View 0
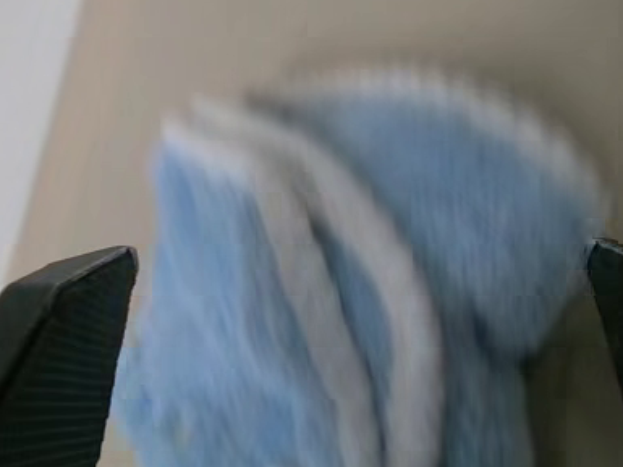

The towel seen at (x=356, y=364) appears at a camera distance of 0.104m.
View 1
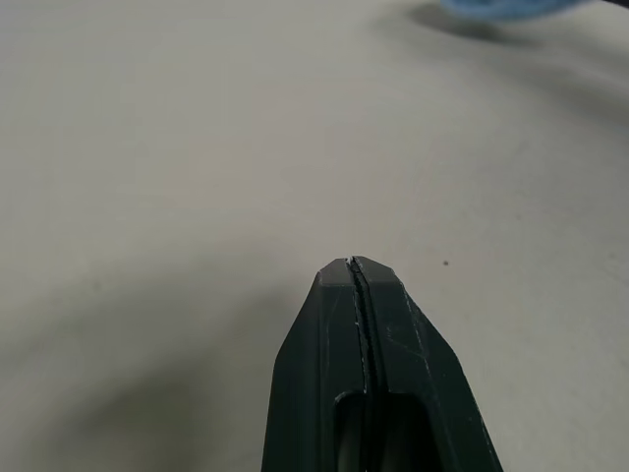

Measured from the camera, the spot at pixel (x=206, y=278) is 0.131m away.
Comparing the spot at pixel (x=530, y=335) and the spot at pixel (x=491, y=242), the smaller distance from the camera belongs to the spot at pixel (x=530, y=335).
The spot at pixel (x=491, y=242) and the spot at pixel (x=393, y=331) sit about 0.112m from each other.
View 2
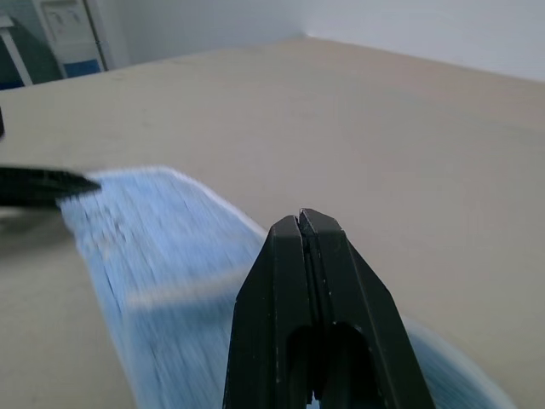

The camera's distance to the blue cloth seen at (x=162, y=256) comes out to 0.211m.
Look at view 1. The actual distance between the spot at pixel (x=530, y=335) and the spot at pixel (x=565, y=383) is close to 0.017m.
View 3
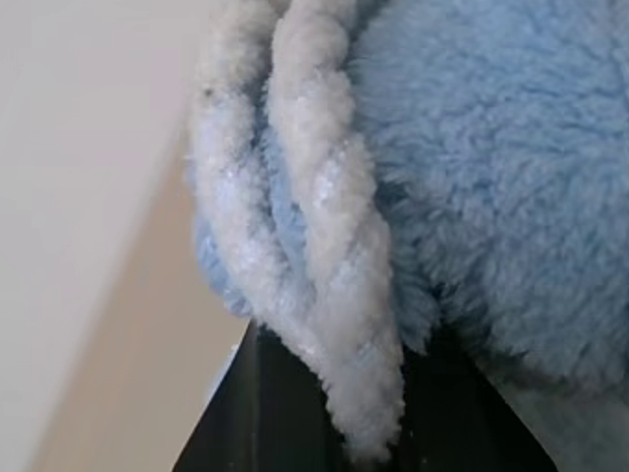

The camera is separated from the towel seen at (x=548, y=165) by 0.070m.
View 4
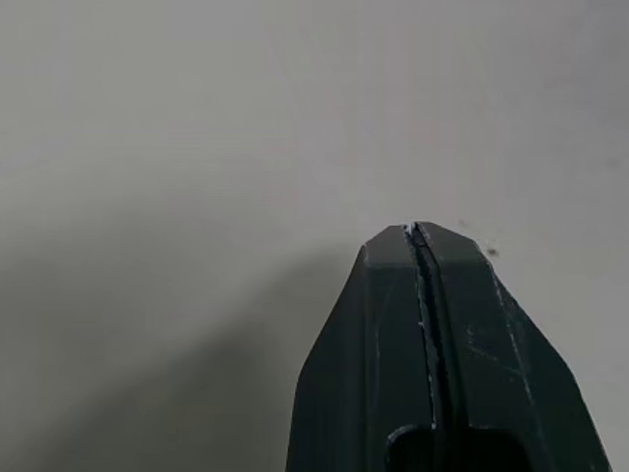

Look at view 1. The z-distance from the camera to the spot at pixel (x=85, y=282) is 0.132m.
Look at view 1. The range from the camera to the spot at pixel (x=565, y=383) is 0.121m.
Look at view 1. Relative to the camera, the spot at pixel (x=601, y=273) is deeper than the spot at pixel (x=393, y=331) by 0.089m.
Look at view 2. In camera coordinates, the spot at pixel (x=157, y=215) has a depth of 0.248m.
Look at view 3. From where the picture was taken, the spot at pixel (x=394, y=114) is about 0.073m away.
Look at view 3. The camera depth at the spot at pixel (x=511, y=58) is 0.074m.
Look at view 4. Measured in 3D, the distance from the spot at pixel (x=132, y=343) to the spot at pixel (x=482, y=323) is 0.065m.
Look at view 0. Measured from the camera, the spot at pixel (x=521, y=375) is 0.096m away.
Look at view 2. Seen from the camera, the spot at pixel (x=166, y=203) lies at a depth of 0.261m.
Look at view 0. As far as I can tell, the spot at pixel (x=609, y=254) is 0.088m from the camera.
